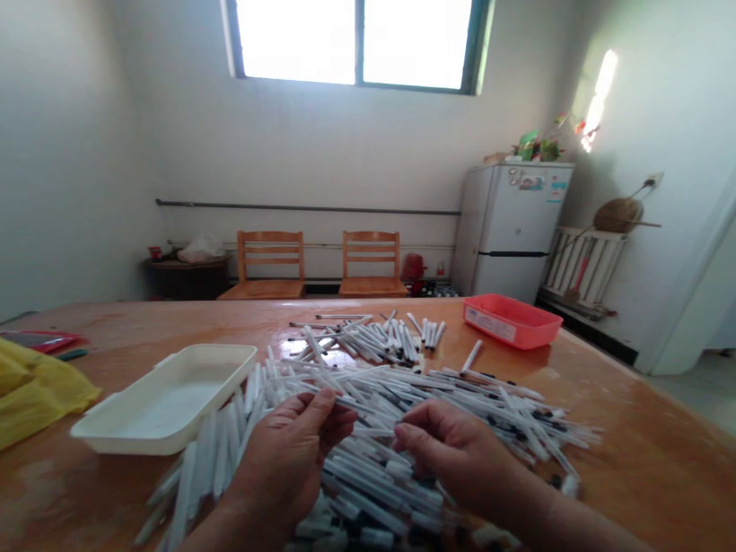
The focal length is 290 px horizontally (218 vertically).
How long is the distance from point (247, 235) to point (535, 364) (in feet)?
6.614

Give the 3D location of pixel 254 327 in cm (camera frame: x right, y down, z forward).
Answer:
(-26.9, 16.1, 71.0)

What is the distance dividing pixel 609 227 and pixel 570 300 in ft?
2.480

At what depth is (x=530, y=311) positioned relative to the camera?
69.4 cm

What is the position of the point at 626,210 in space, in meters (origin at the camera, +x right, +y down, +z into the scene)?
(1.518, -0.508, 1.559)

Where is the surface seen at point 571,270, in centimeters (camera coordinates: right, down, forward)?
(154.1, -5.1, 205.4)

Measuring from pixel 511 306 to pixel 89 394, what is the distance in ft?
2.812

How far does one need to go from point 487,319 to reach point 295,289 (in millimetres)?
1522

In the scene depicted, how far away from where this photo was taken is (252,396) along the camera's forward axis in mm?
428

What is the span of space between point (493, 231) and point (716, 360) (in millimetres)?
2046

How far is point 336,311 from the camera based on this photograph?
0.805 meters

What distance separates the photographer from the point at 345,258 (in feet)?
7.428

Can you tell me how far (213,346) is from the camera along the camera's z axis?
1.783 feet

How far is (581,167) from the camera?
76.37 inches

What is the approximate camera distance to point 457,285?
2.473 metres

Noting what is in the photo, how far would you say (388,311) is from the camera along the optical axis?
0.808 metres

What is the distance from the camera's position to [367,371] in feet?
1.597

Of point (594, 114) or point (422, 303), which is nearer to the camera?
point (422, 303)

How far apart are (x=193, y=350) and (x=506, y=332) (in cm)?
60.7
